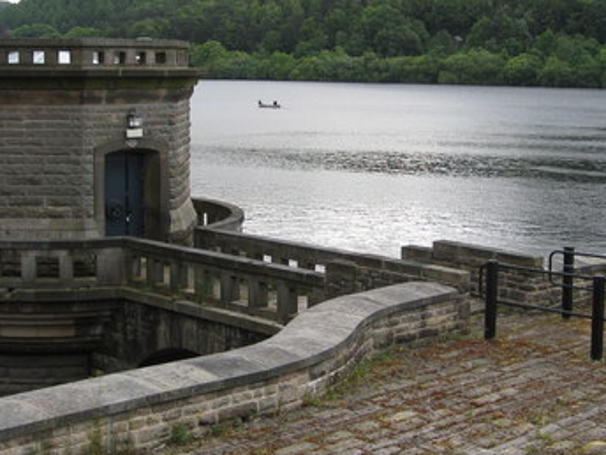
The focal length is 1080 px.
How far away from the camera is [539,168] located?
62.9 metres

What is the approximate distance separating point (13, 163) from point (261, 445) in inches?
357

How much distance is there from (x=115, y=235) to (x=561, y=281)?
6.96 meters

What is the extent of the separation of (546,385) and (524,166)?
5525cm

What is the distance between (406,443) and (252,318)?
6.29m

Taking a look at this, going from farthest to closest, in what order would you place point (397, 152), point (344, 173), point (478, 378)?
point (397, 152) > point (344, 173) > point (478, 378)

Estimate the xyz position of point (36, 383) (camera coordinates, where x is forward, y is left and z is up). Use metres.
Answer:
(17.02, 4.15, -2.42)

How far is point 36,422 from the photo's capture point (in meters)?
7.30

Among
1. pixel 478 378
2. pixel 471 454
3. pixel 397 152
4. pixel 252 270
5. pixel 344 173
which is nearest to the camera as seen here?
pixel 471 454

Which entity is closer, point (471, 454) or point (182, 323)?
point (471, 454)

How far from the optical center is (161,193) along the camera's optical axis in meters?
16.9

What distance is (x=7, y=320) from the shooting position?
52.8ft

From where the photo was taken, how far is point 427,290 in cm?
1151

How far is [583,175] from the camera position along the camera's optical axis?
196 ft

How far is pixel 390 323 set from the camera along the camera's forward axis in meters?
10.7

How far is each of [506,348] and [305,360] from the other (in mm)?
2904

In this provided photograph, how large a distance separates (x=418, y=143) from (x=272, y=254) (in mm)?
62333

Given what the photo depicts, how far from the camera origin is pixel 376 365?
33.5ft

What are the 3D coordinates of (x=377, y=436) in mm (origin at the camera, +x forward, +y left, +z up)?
(8360, -578, -1605)

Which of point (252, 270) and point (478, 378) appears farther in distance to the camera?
point (252, 270)

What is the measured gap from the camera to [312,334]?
9683 mm

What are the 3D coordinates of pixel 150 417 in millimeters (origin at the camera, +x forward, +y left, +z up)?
(7900, 1101, -1368)

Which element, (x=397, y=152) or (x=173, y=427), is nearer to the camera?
(x=173, y=427)
